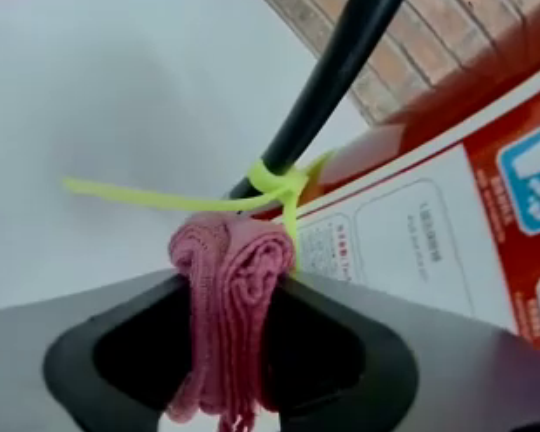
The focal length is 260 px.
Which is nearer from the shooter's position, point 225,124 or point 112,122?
point 112,122

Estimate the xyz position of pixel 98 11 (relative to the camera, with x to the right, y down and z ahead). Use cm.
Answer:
(-21.3, -24.5, 21.9)

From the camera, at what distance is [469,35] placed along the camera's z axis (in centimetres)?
28.4

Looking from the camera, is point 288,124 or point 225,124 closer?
point 288,124

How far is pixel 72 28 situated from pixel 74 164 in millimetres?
176

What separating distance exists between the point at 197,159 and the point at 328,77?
0.668ft

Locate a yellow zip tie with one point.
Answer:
(267, 189)

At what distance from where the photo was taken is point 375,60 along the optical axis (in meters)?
0.386

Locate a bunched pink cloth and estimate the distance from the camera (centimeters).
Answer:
(230, 310), 9.5 centimeters

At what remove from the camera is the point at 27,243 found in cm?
15.9

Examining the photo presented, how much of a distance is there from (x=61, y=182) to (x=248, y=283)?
19.0 cm

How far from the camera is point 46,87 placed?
0.179 metres

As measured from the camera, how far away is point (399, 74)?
1.238 ft

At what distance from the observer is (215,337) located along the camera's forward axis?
0.095 meters

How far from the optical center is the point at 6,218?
0.496ft

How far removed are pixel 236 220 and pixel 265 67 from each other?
13.14 inches

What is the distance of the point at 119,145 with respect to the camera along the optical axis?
21.4 cm

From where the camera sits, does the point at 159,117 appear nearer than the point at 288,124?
No

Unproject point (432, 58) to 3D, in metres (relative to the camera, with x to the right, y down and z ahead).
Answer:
(0.263, -0.225, 0.334)
